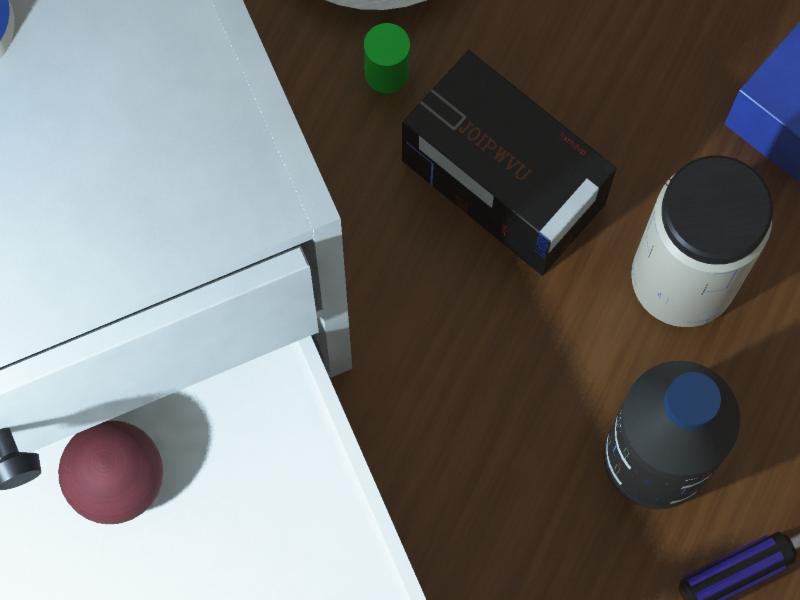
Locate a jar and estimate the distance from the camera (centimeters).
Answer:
(702,240), 118.4 centimeters

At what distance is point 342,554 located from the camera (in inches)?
49.92

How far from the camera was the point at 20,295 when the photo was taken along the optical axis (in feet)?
3.298

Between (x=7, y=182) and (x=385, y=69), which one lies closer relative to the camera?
(x=7, y=182)

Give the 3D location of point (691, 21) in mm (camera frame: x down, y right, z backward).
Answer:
(-187, 196, -1383)

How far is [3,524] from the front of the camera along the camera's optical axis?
1272mm

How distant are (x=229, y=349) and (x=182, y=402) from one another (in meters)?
0.194

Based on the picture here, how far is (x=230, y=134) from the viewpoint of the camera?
1.028 metres

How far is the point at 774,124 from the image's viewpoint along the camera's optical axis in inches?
51.44

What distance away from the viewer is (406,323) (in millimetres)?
1326

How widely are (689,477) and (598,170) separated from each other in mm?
206

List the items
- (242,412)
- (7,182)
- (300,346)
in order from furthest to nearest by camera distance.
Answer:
(242,412)
(300,346)
(7,182)

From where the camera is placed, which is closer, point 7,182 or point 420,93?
point 7,182

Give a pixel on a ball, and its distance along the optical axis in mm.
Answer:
(110, 472), 1218 mm

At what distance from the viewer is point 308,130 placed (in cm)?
136.1

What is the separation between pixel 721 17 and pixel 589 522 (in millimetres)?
355

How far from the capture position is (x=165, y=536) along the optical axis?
1.271 meters

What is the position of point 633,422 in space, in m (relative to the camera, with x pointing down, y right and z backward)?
(0.070, 0.134, -1.184)

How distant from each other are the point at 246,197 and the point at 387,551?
0.264m
